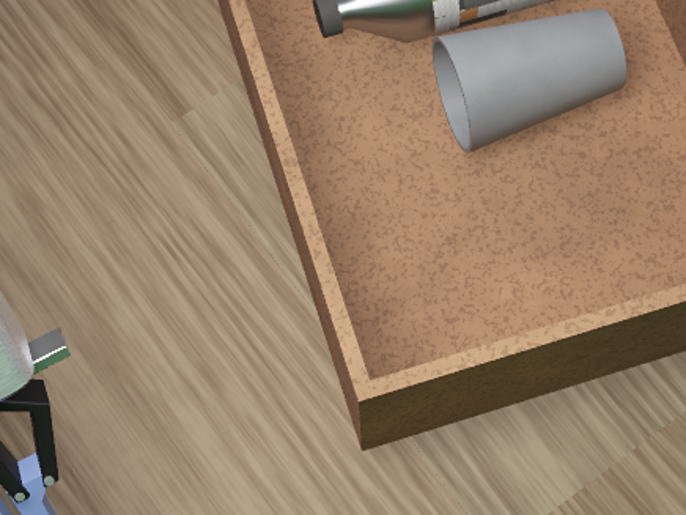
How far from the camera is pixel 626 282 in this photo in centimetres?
85.1

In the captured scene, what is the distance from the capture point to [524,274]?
0.855 metres

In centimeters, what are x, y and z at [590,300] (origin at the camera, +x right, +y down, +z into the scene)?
(15.9, 2.7, 84.7)

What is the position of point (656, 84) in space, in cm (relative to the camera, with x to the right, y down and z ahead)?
(21.3, -11.8, 90.2)

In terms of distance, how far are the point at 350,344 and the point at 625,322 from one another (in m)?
0.151

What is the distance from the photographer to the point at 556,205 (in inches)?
34.32

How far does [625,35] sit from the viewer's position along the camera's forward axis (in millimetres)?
916

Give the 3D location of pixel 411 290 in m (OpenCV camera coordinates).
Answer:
(0.044, 0.021, 0.853)

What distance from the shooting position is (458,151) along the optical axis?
2.912 feet

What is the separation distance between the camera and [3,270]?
87.0 centimetres

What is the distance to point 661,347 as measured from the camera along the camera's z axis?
2.647 ft

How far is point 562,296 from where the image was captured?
849mm

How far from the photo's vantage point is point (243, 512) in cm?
80.8
